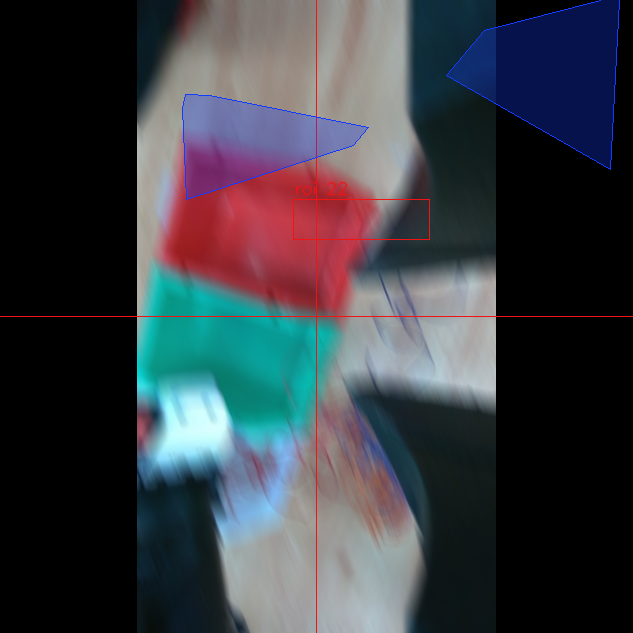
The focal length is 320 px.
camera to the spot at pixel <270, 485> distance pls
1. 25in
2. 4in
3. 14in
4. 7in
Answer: 3. 14in
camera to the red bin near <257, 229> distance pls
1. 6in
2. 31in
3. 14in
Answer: 3. 14in
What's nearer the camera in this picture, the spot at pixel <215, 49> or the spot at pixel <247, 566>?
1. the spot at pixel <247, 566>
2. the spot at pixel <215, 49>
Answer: 2. the spot at pixel <215, 49>
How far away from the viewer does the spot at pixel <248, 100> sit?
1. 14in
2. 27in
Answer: 1. 14in
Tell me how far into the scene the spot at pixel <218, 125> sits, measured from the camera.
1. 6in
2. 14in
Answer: 2. 14in
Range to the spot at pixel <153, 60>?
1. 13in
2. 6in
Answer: 1. 13in
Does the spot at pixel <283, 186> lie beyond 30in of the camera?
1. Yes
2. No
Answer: 2. No
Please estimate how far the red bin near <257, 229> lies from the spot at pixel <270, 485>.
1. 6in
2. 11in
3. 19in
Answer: 2. 11in
